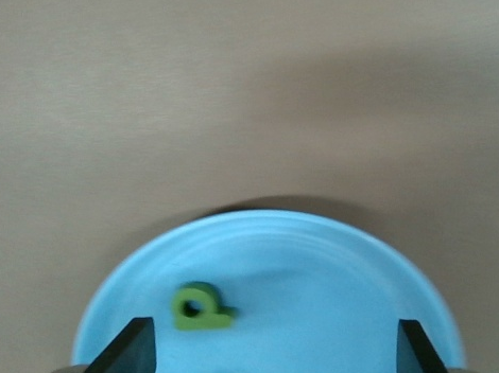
### If the end effector travels 30 mm straight along where it's pointed, does it stop short of the blue plate at (309, 258)? (yes/no)
yes

### Is the blue plate at (309, 258) found on the right side of the jaws from the camera's view? (yes/no)
yes

